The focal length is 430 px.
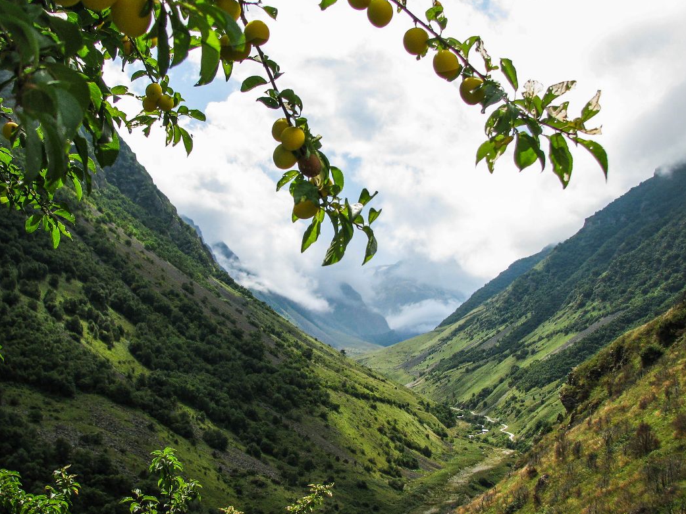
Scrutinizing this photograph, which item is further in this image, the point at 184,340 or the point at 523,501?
the point at 184,340

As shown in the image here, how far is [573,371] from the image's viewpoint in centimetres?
3737

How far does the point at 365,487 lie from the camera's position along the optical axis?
182ft

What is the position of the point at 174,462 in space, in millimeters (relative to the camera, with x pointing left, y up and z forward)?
(2312, -2807, 5785)

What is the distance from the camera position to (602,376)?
32873mm

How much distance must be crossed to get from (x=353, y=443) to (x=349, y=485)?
51.1ft

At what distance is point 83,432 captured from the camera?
38.4 meters

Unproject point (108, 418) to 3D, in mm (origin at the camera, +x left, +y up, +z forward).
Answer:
(24137, -16630, 43521)

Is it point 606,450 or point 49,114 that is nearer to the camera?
point 49,114

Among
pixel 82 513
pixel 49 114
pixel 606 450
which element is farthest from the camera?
pixel 82 513

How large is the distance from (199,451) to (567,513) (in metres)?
43.5

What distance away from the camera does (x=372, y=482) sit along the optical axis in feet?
191

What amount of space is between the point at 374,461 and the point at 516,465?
1544 inches

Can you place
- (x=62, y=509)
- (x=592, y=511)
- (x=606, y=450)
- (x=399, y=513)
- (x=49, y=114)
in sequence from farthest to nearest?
(x=399, y=513), (x=606, y=450), (x=592, y=511), (x=62, y=509), (x=49, y=114)

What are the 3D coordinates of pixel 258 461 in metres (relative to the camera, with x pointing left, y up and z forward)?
(10.83, -25.97, 54.05)

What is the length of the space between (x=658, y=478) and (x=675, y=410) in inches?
227

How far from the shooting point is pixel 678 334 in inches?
1075

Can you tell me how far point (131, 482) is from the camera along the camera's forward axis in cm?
3392

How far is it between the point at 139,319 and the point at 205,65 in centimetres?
8305

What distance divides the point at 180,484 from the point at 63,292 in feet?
226

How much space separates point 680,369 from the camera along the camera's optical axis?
2134 cm

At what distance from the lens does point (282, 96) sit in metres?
1.66
